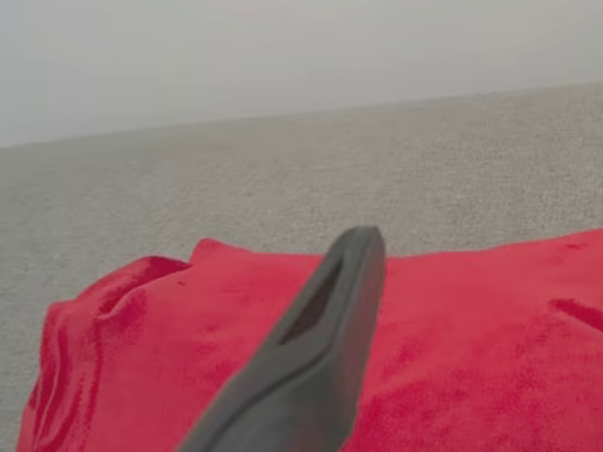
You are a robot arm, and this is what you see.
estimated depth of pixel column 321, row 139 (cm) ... 48
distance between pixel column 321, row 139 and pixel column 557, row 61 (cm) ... 28
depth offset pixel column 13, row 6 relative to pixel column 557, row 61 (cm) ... 20
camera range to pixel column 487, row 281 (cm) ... 24
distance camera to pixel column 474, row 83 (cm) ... 68
